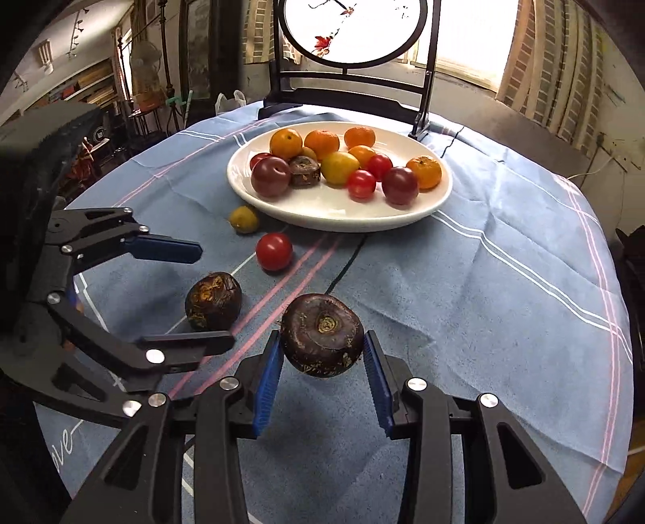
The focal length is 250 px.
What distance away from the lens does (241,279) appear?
186 millimetres

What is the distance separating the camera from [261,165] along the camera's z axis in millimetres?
217

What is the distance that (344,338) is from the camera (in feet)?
0.364

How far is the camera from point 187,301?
144 millimetres

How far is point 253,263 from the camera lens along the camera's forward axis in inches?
7.74

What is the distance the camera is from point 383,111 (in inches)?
15.69

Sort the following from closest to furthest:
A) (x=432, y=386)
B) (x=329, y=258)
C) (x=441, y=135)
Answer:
(x=432, y=386) < (x=329, y=258) < (x=441, y=135)

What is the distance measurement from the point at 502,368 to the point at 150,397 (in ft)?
0.671

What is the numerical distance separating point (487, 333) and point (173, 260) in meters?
0.241

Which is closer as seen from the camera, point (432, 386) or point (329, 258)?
point (432, 386)

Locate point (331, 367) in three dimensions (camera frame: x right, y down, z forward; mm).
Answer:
(3, 42, 105)

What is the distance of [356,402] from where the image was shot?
0.129 meters

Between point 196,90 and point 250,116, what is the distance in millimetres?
1417

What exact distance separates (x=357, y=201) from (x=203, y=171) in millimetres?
222

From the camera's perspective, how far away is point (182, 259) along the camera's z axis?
0.162 metres

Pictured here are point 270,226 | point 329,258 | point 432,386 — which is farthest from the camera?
point 270,226

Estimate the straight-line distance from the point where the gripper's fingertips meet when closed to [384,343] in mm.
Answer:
45

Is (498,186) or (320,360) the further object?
(498,186)

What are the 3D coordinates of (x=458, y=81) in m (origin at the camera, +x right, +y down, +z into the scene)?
(0.559, -0.803, 0.681)

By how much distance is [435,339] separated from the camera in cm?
15.2

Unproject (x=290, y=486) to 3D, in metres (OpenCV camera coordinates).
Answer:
(-0.018, 0.113, 0.096)

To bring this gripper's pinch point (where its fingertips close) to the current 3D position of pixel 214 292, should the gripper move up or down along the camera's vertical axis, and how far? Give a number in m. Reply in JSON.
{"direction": "up", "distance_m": 0.025}

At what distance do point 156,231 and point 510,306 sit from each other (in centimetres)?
35.4

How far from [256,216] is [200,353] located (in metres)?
0.136

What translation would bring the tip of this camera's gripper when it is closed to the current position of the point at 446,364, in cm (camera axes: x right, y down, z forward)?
(7.7, 2.1, 0.8)

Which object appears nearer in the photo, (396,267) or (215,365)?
(215,365)

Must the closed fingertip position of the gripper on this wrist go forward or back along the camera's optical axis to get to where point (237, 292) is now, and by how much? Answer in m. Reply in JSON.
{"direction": "forward", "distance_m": 0.026}
